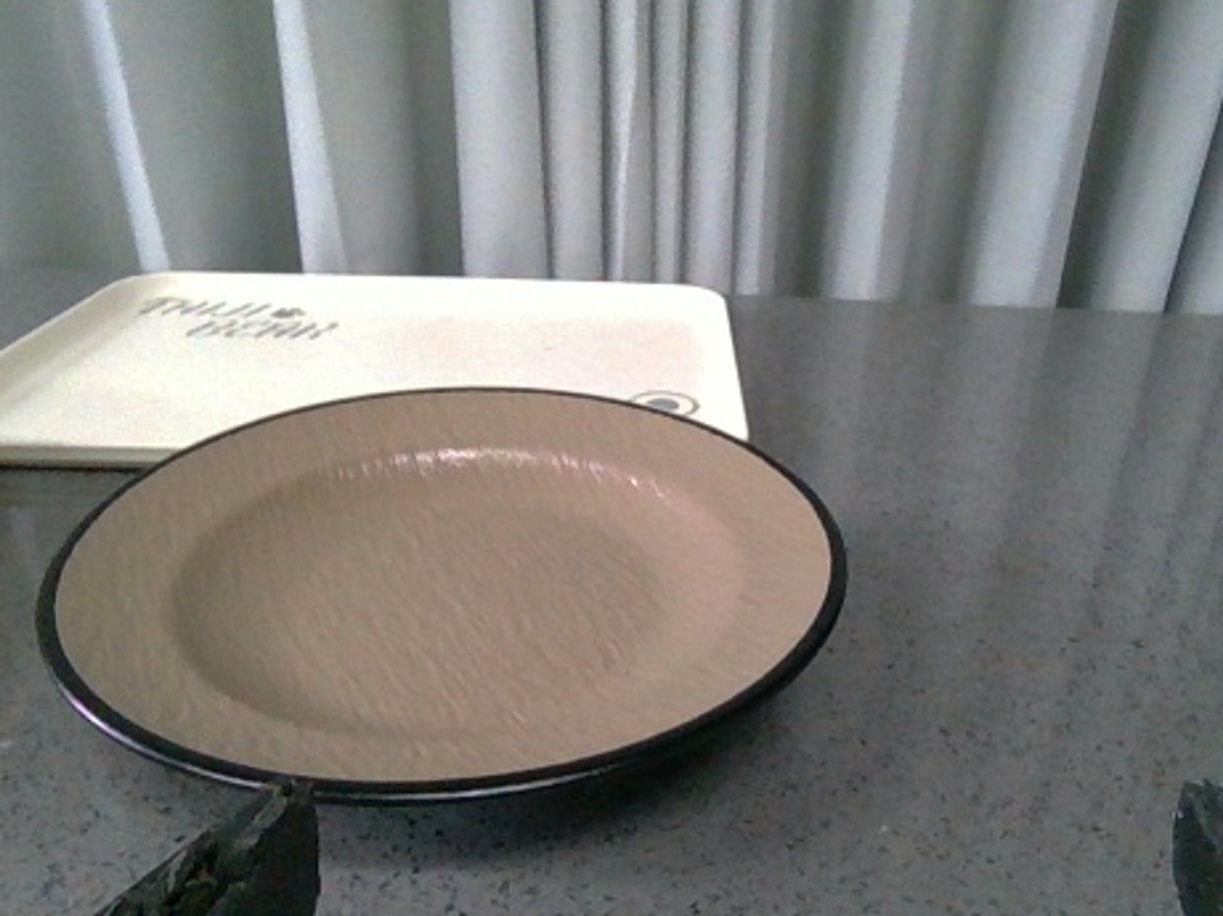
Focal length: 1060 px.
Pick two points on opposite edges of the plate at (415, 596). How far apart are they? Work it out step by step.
True size ≈ 21.0 cm
Edge pixels: (41, 633), (841, 553)
Size in the image = √((841 - 41)² + (633 - 553)²) = 804 px
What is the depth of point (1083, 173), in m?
0.69
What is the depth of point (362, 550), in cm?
34.5
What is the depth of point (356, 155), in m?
0.68
